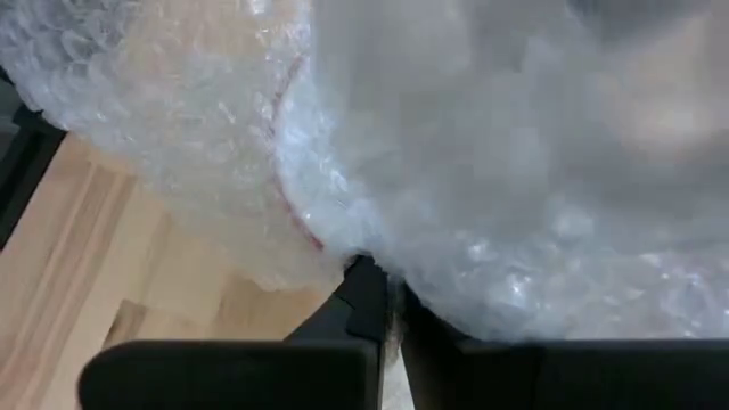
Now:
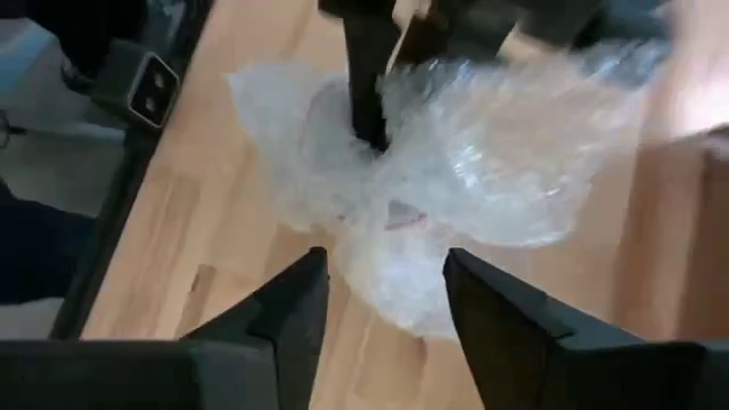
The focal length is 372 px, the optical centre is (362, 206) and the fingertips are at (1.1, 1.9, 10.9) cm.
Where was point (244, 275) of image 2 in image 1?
[188, 318]
